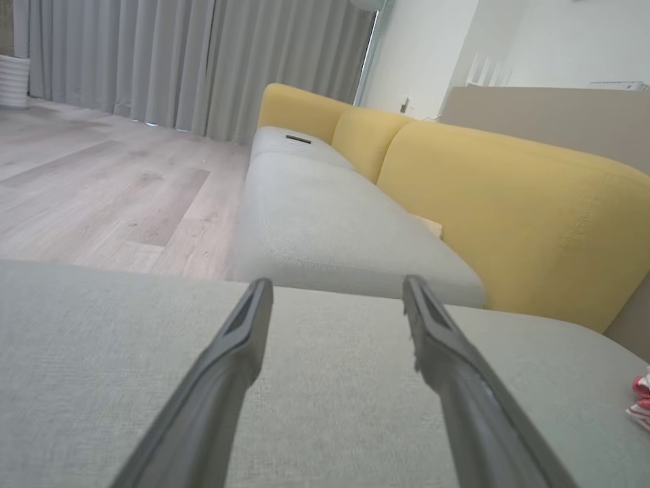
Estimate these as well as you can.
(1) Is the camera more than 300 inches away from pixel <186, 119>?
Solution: No
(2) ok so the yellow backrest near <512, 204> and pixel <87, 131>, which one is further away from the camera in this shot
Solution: Pixel <87, 131>
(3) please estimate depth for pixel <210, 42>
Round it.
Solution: 317 centimetres
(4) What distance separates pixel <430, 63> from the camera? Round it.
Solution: 206 centimetres
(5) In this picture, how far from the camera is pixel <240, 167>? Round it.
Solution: 265 centimetres
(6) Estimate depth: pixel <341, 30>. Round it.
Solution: 333 centimetres
